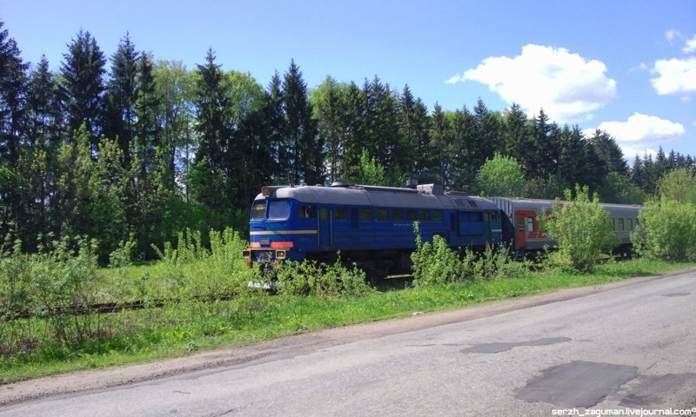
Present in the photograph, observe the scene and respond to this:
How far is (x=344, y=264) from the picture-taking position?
18.9 meters

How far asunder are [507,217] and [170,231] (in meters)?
25.1

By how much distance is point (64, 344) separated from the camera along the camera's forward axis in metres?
9.43

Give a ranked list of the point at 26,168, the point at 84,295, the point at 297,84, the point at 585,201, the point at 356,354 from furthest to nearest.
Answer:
the point at 297,84 → the point at 26,168 → the point at 585,201 → the point at 84,295 → the point at 356,354

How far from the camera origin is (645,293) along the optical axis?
15.0m

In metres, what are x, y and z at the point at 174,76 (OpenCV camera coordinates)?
(-17.64, -13.49, 50.84)

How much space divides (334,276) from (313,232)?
322 centimetres

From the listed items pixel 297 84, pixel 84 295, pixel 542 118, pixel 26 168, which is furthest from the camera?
pixel 542 118

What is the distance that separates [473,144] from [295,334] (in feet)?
182

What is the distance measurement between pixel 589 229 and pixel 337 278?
12171 millimetres

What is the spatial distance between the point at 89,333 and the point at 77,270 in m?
1.39

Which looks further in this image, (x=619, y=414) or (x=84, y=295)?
(x=84, y=295)

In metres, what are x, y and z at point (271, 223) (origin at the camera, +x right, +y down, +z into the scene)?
(-2.68, 0.54, 17.58)

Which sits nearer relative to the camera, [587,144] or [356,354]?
[356,354]

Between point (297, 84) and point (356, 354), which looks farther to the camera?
point (297, 84)

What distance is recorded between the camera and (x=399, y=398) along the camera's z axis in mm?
5559

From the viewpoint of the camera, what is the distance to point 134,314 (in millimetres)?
10945

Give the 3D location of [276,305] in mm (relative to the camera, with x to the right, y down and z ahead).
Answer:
(-1864, 2520, 12992)

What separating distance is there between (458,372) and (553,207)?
19.3 m

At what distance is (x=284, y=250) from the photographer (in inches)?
667

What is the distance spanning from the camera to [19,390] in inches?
277

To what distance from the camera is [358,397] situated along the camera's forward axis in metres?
5.65

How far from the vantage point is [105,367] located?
8.28 metres
